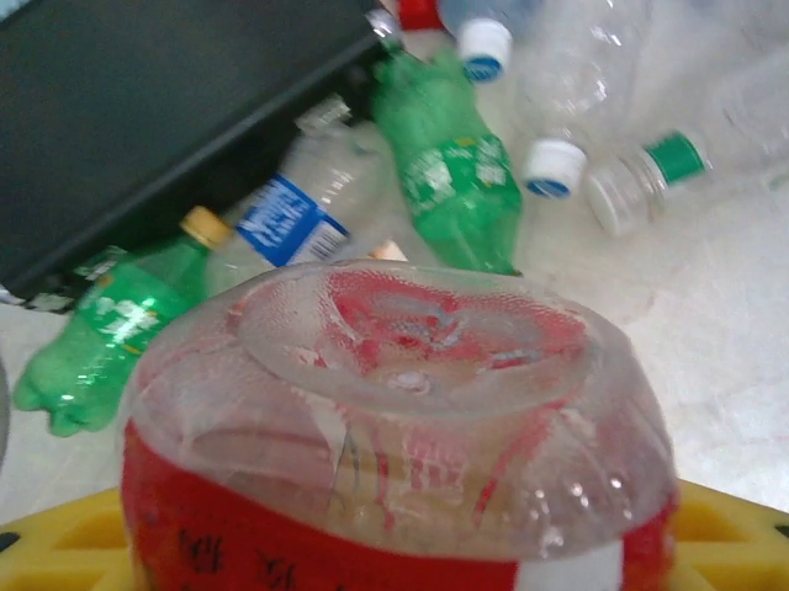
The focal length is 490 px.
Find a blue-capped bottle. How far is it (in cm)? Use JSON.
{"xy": [486, 27], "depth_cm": 28.1}
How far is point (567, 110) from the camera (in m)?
0.259
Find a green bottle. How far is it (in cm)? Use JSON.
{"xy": [75, 378], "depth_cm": 28.1}
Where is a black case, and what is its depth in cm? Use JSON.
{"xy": [146, 110], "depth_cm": 29.8}
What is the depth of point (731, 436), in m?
0.248
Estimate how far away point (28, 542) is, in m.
0.060
